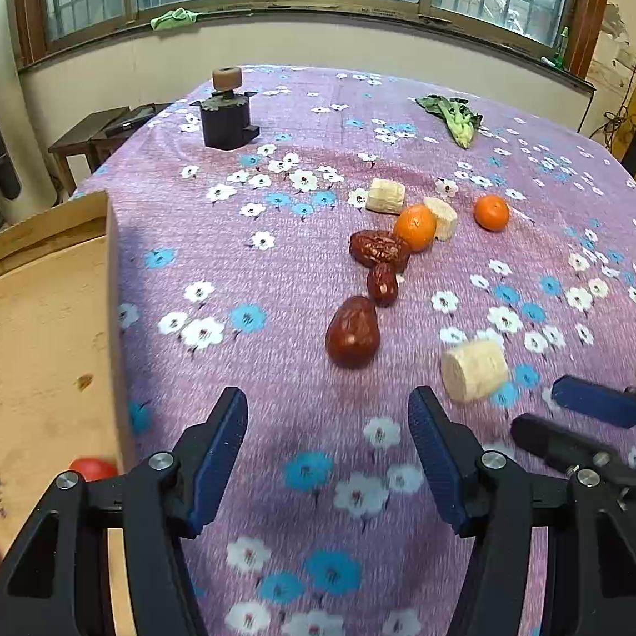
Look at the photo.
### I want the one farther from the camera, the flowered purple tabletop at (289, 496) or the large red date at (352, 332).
The large red date is the farther one.

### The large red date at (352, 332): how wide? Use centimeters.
I'd put it at 3cm.

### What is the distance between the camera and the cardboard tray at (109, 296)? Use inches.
Roughly 6in from the viewpoint.

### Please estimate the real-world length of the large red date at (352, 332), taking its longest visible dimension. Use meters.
I'd guess 0.04m.

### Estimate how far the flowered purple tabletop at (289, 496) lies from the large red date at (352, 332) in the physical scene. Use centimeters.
About 9cm apart.

